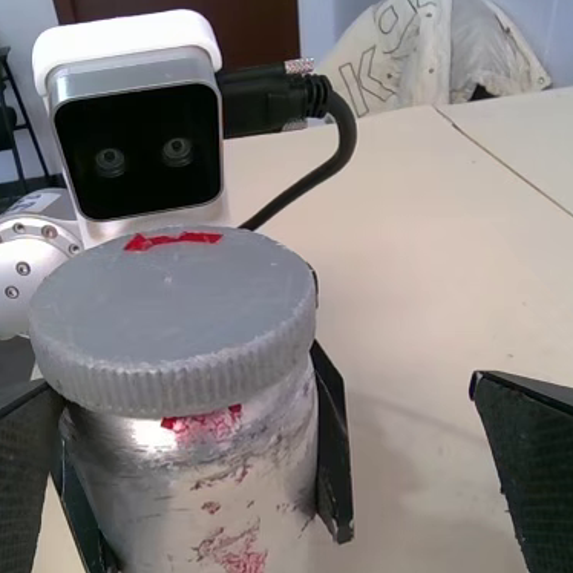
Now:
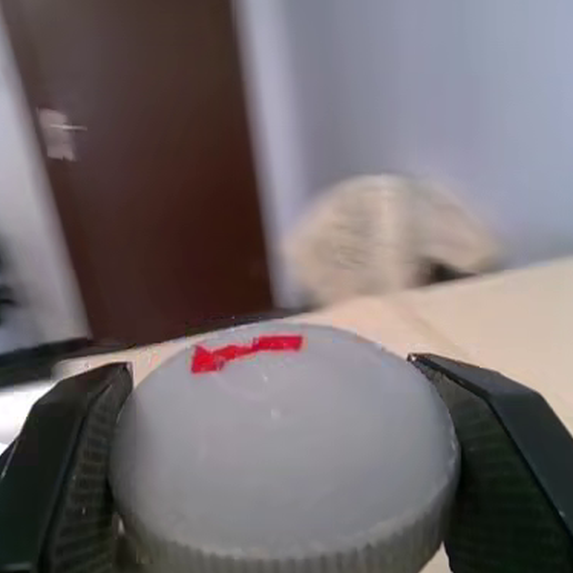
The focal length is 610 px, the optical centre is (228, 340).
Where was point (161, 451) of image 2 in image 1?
moved
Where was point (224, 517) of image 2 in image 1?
moved
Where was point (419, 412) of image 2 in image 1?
moved
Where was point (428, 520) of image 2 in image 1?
on the gripper
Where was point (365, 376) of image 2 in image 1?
moved
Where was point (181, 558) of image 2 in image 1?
on the gripper
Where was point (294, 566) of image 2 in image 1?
moved
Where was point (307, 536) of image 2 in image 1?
moved
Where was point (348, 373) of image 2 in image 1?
moved
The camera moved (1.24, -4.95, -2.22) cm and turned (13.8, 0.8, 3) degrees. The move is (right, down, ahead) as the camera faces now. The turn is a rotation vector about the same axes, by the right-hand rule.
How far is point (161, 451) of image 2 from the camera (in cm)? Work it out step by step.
Same point in image 1: it moved, so can't triangulate
Depth ≈ 8.1 cm
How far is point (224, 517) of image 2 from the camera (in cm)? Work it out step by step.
Same point in image 1: it moved, so can't triangulate
Depth ≈ 7.2 cm
